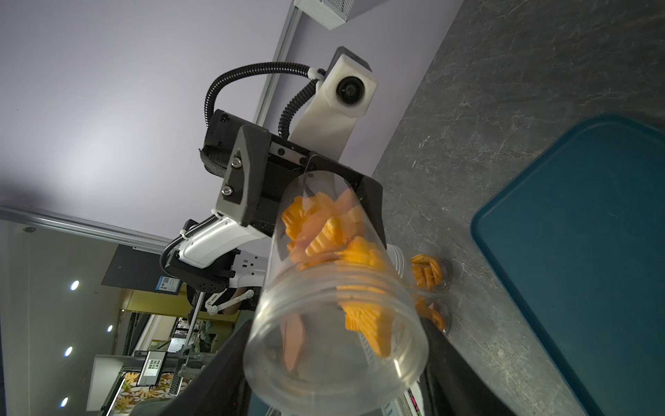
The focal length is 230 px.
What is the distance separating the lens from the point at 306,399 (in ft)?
0.280

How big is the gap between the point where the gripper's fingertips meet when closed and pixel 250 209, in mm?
77

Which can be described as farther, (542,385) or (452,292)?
(452,292)

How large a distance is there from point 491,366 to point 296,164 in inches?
14.68

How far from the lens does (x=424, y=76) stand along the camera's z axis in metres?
0.680

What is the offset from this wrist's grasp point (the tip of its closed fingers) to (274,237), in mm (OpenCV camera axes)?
(-31, -33, 25)

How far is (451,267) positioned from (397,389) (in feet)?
1.271

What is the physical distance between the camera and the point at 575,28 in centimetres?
35.0

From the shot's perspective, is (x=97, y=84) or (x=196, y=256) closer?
(x=196, y=256)

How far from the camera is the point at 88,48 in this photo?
0.518 metres

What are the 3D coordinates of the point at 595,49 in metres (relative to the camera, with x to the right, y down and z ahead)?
(0.360, -0.196, 0.320)

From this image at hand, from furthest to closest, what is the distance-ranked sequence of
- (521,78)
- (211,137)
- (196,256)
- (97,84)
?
(97,84) > (521,78) > (196,256) > (211,137)

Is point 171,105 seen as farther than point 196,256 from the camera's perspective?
Yes

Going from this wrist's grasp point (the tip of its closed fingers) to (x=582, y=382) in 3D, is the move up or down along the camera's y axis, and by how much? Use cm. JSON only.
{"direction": "down", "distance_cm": 12.6}

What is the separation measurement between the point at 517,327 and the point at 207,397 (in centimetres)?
38.4

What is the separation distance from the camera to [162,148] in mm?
633

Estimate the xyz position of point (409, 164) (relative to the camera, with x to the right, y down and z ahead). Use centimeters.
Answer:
(19.7, -9.3, 60.9)

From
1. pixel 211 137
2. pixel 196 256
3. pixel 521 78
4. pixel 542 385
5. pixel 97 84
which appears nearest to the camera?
pixel 211 137

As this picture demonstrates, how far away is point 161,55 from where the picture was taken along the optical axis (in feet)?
1.809

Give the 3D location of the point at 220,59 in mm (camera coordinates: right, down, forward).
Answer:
(-284, -332, 579)

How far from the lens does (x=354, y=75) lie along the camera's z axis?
154mm

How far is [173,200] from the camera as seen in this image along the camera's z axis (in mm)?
696

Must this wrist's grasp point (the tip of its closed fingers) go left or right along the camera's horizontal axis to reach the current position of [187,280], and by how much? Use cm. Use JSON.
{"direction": "left", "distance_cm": 25.3}

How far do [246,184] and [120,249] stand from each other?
0.951 m

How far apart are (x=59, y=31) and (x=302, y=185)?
738 mm

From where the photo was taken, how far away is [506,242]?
34.9 centimetres

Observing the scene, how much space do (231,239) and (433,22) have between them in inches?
28.28
